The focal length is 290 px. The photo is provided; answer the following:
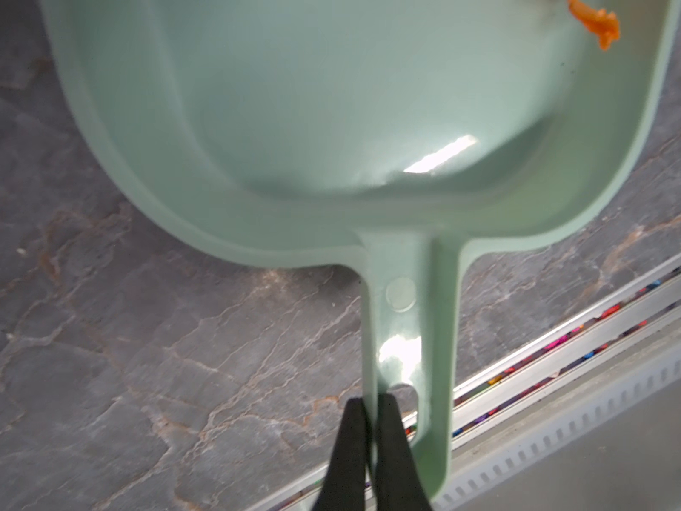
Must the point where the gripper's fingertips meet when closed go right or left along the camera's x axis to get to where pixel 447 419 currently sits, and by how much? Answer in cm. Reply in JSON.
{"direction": "right", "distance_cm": 2.6}

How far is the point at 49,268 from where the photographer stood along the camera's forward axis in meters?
0.102

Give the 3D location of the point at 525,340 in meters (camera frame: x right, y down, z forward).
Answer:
(0.105, 0.045, 0.155)

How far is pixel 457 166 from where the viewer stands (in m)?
0.099

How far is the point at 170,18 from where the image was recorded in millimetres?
76

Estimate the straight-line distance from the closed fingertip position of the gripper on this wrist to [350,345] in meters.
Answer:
0.043

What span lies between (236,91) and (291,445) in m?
0.162

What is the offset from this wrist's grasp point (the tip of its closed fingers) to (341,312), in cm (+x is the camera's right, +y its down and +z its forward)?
(-0.6, -2.6, 3.3)

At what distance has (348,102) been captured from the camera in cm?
8.8

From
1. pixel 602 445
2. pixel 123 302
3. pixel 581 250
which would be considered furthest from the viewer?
pixel 602 445

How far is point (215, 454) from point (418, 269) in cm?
14.6

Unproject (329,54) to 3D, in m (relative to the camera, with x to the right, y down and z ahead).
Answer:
(-0.003, -0.054, 0.083)

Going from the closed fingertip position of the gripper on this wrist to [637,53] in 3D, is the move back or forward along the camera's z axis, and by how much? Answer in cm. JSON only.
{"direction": "back", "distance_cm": 2.2}

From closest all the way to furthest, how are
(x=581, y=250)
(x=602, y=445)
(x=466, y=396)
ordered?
(x=581, y=250), (x=466, y=396), (x=602, y=445)

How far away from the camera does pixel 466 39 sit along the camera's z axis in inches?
3.34

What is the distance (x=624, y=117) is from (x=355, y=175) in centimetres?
8.1

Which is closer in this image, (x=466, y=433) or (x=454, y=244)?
(x=454, y=244)

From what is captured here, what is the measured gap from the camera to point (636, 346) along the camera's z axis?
18.1 centimetres

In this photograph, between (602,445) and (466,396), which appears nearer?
(466,396)

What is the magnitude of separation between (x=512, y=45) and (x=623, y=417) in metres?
0.287

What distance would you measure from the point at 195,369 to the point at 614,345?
0.253 metres

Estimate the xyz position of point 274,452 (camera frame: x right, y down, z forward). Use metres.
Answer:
(-0.035, 0.101, 0.164)

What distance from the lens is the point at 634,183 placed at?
0.119m

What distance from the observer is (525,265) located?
0.430ft

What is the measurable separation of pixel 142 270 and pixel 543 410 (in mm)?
247

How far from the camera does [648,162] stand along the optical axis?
115 mm

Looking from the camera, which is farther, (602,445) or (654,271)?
(602,445)
